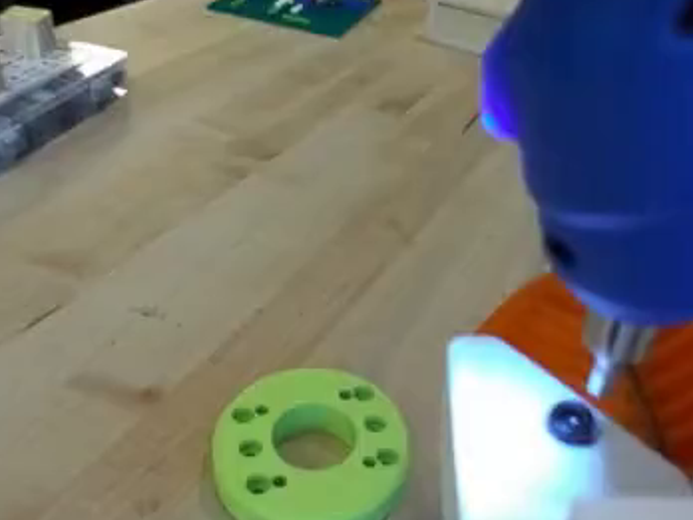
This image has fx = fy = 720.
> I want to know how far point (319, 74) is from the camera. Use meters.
About 0.712 meters.
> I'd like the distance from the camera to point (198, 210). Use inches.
About 19.8 inches.
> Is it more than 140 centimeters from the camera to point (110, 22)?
No.
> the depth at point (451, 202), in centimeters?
About 53.6 centimeters.
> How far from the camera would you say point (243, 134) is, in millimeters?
About 598 millimeters.
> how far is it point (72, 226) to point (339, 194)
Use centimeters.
About 17.9 centimeters.
